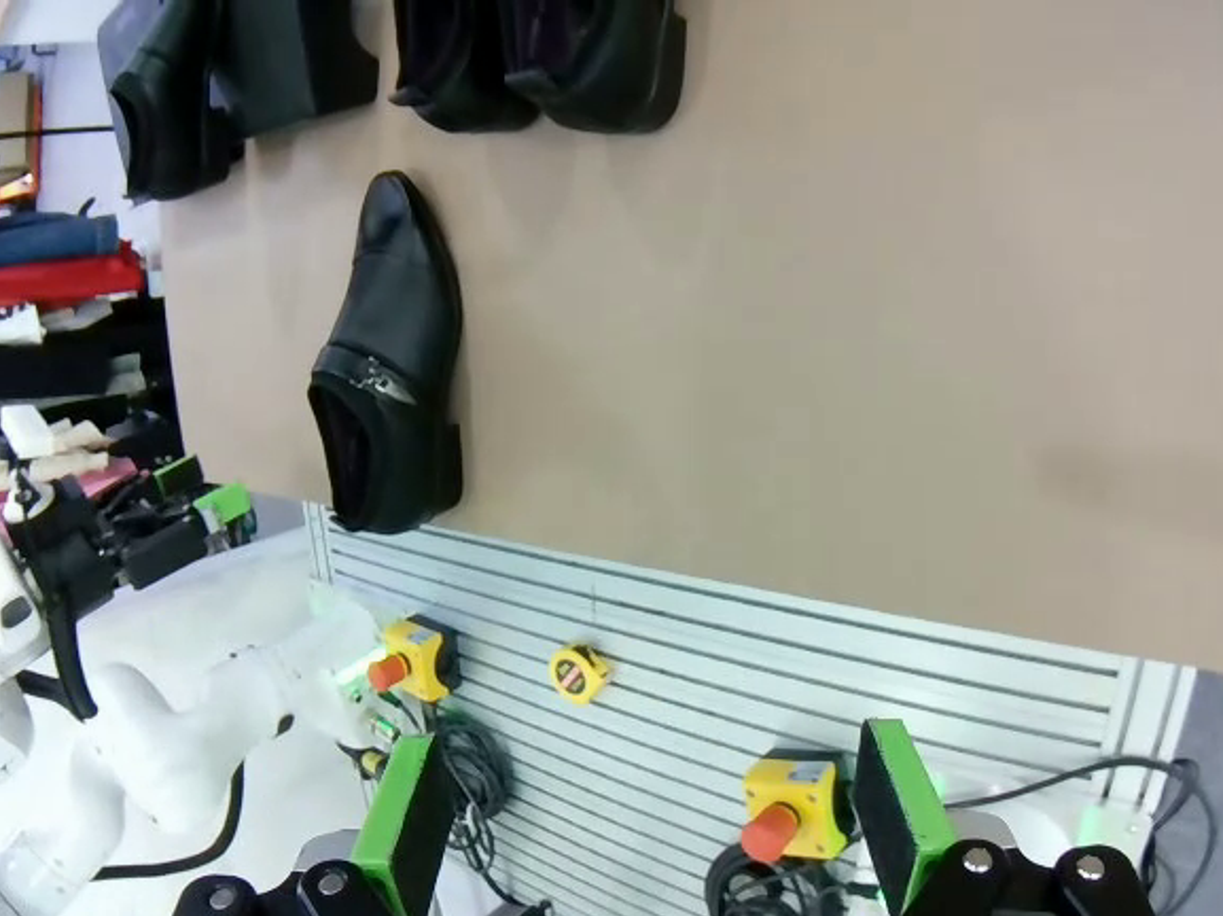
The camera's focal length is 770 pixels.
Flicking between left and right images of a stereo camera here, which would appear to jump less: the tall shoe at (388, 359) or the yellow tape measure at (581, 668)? the yellow tape measure
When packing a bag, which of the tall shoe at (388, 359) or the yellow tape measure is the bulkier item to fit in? the tall shoe
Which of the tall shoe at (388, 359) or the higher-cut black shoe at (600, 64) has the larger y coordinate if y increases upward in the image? the higher-cut black shoe
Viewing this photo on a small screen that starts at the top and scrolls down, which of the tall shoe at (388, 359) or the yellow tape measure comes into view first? the tall shoe
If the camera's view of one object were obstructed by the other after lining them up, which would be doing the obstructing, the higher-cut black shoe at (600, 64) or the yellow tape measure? the higher-cut black shoe
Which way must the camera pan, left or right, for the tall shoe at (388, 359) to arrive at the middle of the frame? left
